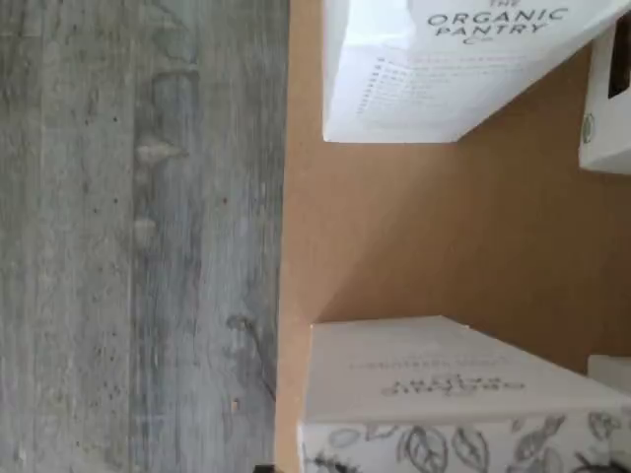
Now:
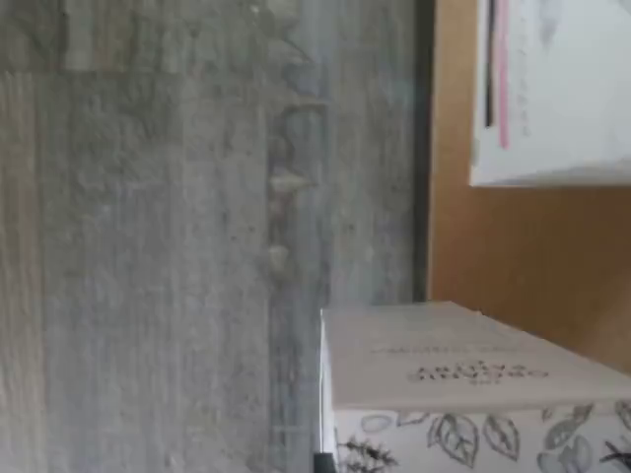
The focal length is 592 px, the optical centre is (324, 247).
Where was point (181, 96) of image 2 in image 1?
[44, 59]
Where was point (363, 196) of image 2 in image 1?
[237, 167]
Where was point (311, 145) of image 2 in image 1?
[181, 112]
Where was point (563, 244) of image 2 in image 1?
[422, 202]
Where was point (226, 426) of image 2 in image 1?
[82, 416]
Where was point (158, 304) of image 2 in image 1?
[10, 281]
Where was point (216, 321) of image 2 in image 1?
[74, 300]
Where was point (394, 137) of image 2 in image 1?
[270, 106]
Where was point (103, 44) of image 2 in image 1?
out of view
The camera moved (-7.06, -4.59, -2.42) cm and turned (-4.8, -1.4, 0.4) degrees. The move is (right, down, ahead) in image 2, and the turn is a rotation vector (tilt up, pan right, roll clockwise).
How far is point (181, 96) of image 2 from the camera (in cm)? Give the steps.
Same point in image 1: (44, 59)
Lens distortion: small
With the camera's turn undone = (44, 59) rotated by (4.8, 1.4, -0.4) degrees = (52, 7)
Disparity in x = 52 − 181 = -129 px
Pixels from centre = 52 − 324 = -272 px
Depth = (focal length × move right − pixels from centre × move ahead) ÷ disparity = (592 × (-7.06) − (-272) × (-2.42)) ÷ (-129) = (-4179.52 − 658.24) ÷ (-129) = -4837.76 ÷ (-129) = 37.5 cm
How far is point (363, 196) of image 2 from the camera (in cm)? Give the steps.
Same point in image 1: (237, 167)
Lens distortion: small
With the camera's turn undone = (237, 167) rotated by (4.8, 1.4, -0.4) degrees = (250, 117)
Disparity in x = 250 − 363 = -113 px
Pixels from centre = 250 − 324 = -74 px
Depth = (focal length × move right − pixels from centre × move ahead) ÷ disparity = (592 × (-7.06) − (-74) × (-2.42)) ÷ (-113) = (-4179.52 − 179.08) ÷ (-113) = -4358.6 ÷ (-113) = 38.6 cm
